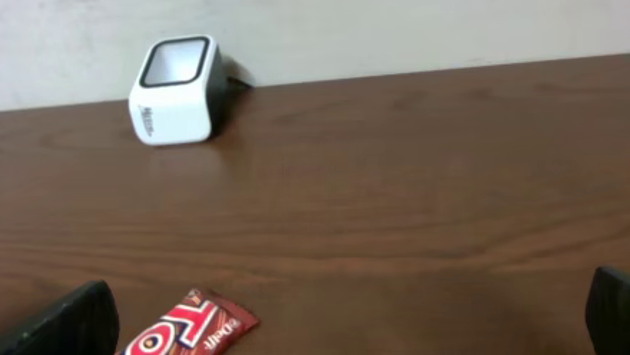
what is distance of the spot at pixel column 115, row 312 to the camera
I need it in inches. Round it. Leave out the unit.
4
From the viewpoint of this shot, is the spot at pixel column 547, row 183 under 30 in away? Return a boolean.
True
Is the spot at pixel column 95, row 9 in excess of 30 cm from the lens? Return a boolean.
True
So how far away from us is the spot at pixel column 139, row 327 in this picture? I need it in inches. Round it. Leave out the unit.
13
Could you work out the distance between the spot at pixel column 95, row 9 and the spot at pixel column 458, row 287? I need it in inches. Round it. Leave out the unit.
21
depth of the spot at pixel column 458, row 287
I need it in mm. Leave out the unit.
299
